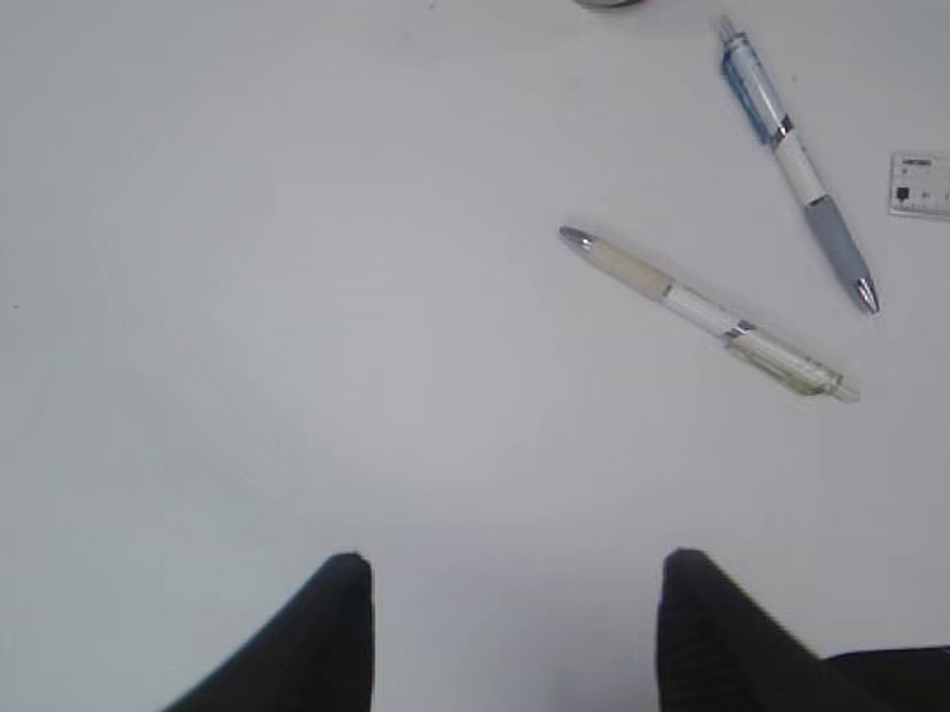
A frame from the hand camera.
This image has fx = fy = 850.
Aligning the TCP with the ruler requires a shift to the right.
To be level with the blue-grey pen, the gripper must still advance 30.7cm.
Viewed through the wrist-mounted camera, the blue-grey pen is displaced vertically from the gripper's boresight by 6.8cm up.
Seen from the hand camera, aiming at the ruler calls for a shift up.
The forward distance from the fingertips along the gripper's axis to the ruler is 29.4cm.
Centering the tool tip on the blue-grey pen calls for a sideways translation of 10.4cm right.
